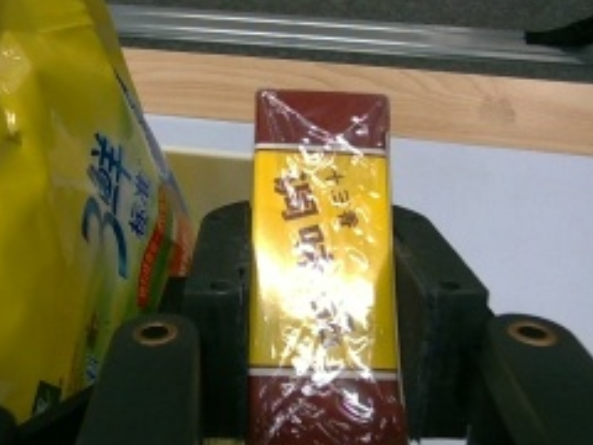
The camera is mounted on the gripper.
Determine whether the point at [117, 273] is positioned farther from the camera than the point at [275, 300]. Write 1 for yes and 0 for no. 1
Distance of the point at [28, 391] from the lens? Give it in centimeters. Approx. 8.0cm.
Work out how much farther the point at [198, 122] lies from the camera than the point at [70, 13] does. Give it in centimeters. Approx. 23.4cm.
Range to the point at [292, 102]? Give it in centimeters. Approx. 10.4cm.
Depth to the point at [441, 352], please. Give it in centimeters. Approx. 7.8cm.
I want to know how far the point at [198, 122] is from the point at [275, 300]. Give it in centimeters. Approx. 27.2cm.
